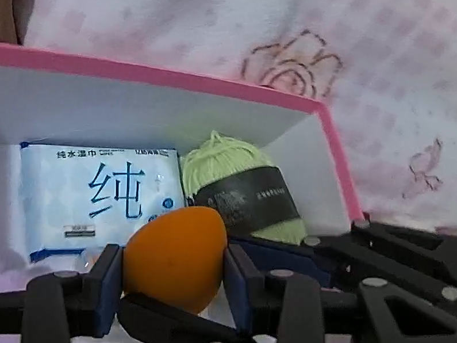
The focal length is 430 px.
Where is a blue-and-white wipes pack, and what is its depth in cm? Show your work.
Pixel: (103, 198)
Edge pixels: (21, 203), (182, 192)
Apparent span = sqrt((182 - 21)^2 + (203 - 192)^2) = 161 px
Physical span: about 11.3 cm
Distance from the camera = focal length * physical span / apparent span = 430 * 11.3 / 161 = 30.2 cm
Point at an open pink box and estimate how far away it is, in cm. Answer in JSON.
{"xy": [108, 65], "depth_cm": 22.9}
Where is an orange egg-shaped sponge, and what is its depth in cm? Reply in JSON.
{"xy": [175, 255], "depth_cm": 14.1}
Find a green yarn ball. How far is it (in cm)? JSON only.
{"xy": [241, 192], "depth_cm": 28.6}
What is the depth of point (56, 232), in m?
0.264
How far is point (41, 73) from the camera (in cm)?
22.3
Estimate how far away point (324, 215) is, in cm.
30.1
